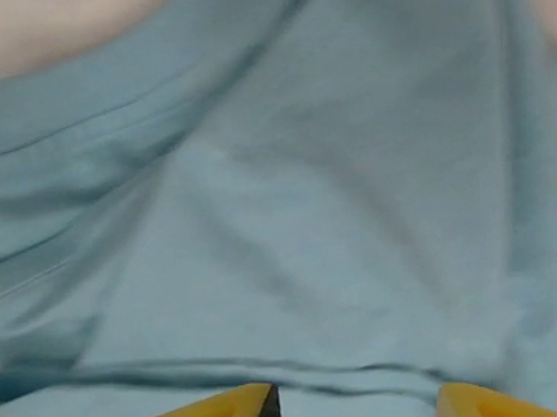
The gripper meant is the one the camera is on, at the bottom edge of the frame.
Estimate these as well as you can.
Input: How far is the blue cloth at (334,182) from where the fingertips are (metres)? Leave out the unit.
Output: 0.100
